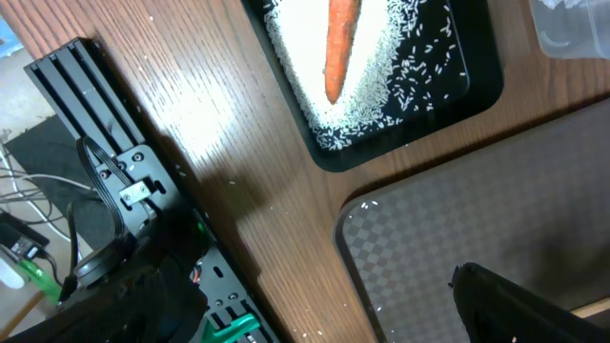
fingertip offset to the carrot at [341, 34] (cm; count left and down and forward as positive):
[-3.0, -6.1, +22.7]
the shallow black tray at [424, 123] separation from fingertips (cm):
26.4
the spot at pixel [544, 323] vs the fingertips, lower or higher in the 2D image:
lower
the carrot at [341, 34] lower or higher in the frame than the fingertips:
higher
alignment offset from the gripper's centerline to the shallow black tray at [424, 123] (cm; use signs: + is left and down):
[-12.0, +2.2]
